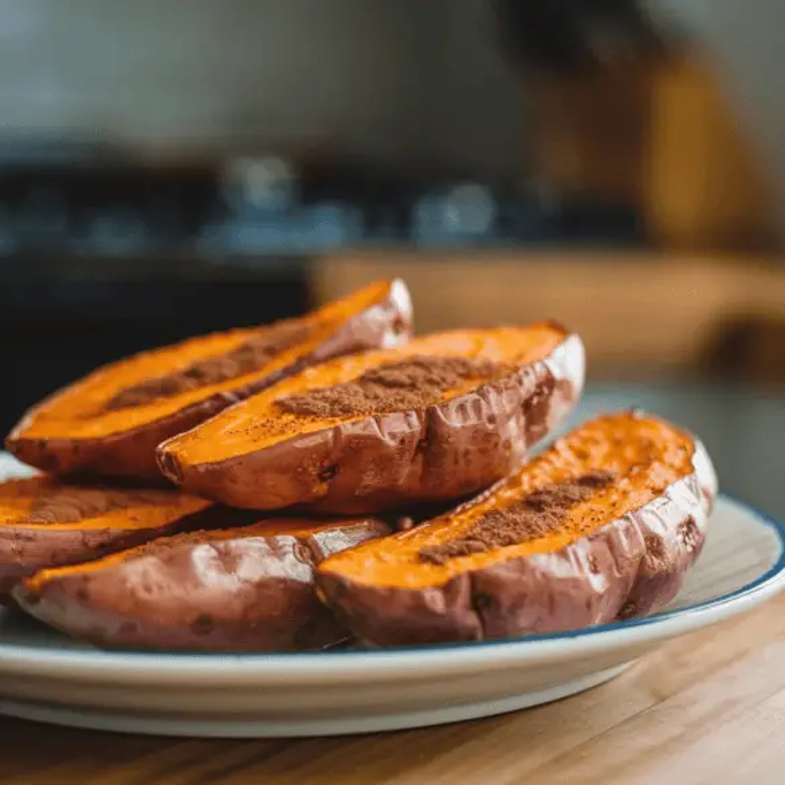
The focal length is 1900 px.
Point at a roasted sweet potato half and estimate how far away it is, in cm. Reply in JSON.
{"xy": [388, 424], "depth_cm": 55.3}
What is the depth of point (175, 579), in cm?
50.5
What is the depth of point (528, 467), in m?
0.601
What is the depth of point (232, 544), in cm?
51.8
